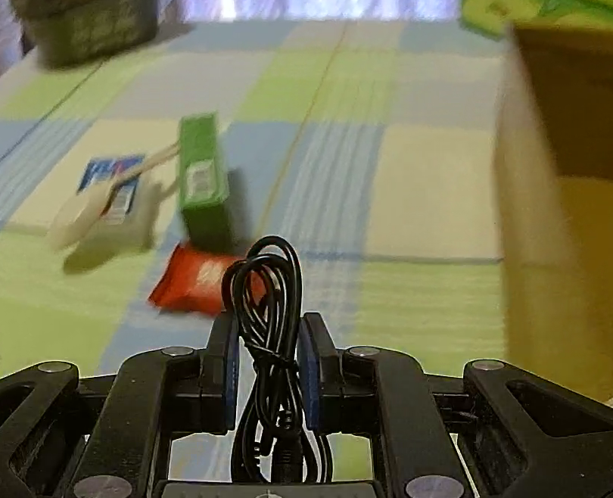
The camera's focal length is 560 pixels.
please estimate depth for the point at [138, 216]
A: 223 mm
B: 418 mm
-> B
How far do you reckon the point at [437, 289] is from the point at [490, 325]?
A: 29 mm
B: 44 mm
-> B
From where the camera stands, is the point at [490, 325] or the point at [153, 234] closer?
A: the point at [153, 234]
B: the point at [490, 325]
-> B
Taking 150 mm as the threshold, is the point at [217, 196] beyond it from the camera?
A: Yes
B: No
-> A
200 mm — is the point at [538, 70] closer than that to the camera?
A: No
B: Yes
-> A
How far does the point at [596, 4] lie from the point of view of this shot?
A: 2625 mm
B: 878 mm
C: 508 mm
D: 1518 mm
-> C
